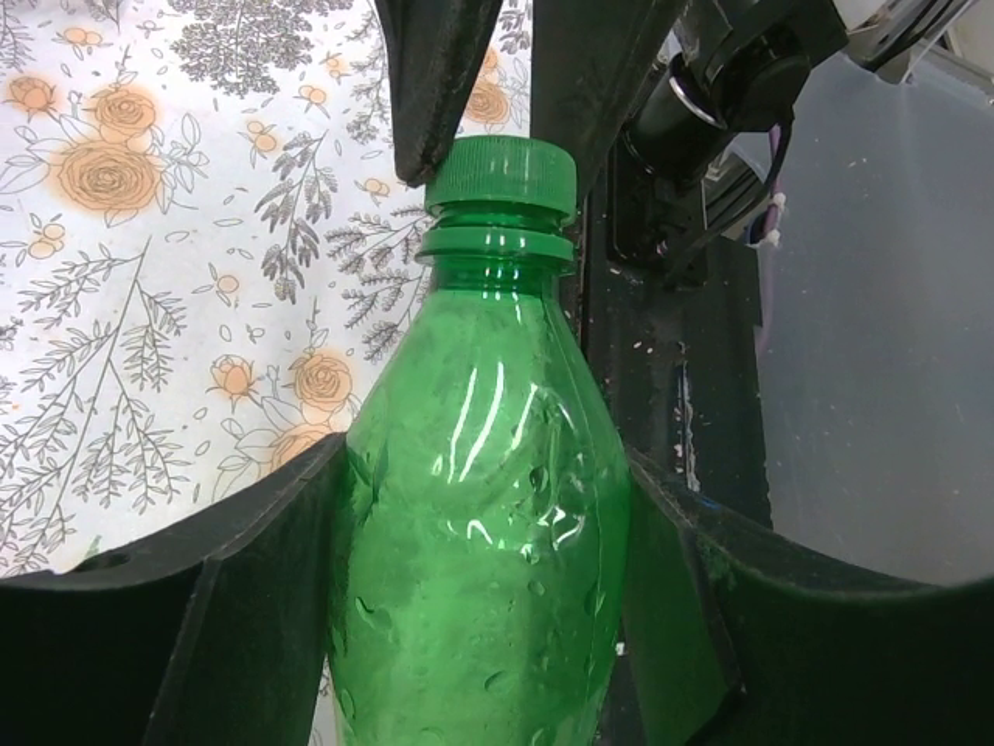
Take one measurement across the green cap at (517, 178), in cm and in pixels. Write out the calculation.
Real size ~ 2.5 cm
Opposite edges: (440, 172), (574, 183)
Apparent size = sqrt((574 - 440)**2 + (183 - 172)**2) = 134 px
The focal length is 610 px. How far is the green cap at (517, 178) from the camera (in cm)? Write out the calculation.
Distance = focal length * real size / apparent size = 610 * 2.5 / 134 = 11.4 cm
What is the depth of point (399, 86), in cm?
11.7
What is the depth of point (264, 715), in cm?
9.1
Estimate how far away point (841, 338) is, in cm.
42.3
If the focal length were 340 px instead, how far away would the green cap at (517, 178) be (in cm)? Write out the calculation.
Distance = focal length * real size / apparent size = 340 * 2.5 / 134 = 6.3 cm
